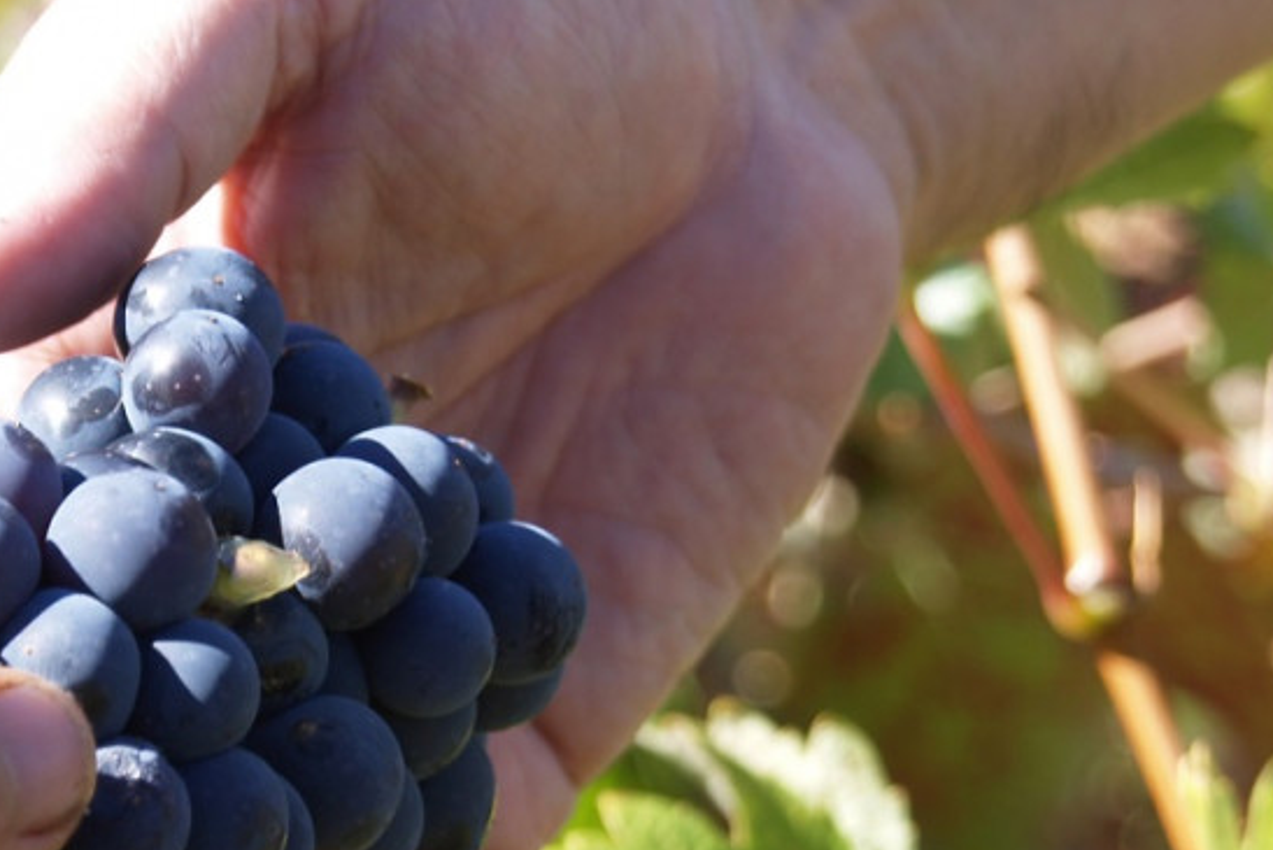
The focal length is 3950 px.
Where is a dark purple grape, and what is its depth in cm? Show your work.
Location: (136, 546)
Endpoints: (57, 511), (212, 581)
Span in pixels = sqrt((212 - 57)^2 + (581 - 511)^2) = 170 px
Actual span: about 1.6 cm
Depth = focal length * actual span / span in pixels = 3950 * 1.6 / 170 = 37.2 cm
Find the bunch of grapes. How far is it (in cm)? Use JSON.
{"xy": [171, 618], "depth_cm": 36.4}
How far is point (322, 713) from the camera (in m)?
0.375
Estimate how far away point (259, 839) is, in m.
0.361
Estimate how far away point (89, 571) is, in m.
0.361
